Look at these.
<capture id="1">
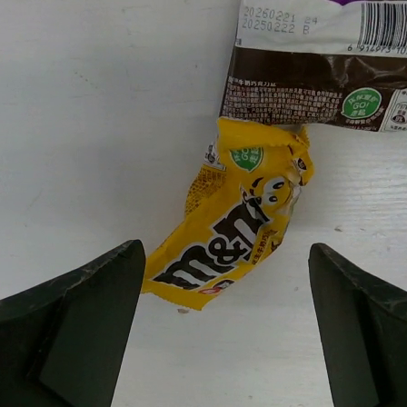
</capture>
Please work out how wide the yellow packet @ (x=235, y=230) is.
2.1 inches, roughly.

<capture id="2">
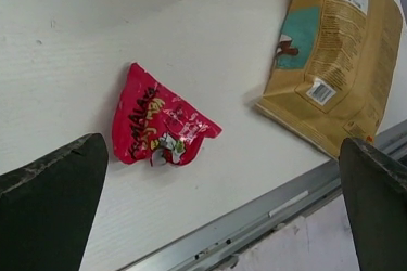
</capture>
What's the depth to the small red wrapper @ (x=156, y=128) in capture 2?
About 14.1 inches from the camera.

